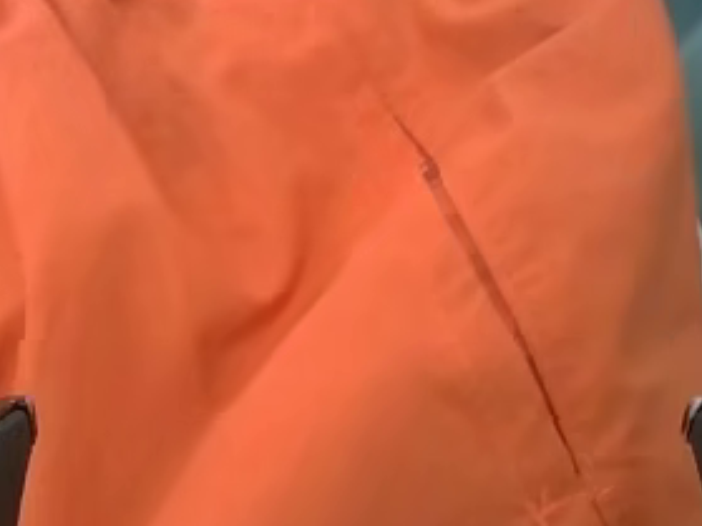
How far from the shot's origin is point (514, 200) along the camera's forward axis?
0.155 meters

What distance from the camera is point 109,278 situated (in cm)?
15.7

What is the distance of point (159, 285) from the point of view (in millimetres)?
159

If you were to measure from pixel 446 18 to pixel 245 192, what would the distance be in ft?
0.160

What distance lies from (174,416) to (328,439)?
2.7 centimetres

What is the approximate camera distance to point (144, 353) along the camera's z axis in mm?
153

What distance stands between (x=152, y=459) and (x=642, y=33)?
106mm

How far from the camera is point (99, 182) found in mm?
168

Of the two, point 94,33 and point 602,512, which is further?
point 94,33

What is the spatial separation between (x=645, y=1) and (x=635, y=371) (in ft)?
0.228

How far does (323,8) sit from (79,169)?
0.186ft

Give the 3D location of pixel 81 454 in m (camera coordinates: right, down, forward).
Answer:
(-0.040, 0.028, 0.144)

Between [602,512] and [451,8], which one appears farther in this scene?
[451,8]

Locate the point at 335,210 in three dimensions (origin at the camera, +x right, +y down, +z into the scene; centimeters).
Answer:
(-0.3, -0.9, 17.7)

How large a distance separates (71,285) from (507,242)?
6.7 cm

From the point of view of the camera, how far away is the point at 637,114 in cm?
16.4

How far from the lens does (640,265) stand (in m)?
0.150

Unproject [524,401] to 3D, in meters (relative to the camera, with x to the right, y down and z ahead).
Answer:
(0.024, 0.020, 0.141)

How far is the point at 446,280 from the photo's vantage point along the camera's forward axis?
15.1cm

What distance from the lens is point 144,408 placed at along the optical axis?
0.491 ft
